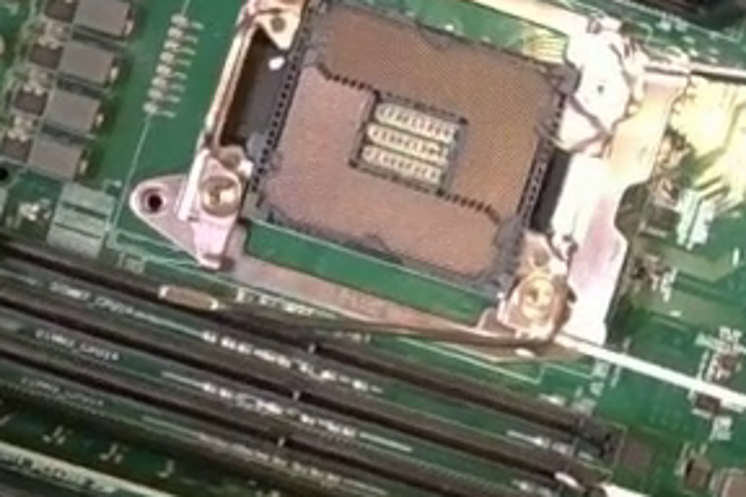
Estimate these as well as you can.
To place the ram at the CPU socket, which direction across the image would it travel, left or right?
Right.
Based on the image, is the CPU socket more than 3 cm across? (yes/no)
Yes.
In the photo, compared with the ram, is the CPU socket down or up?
Up.
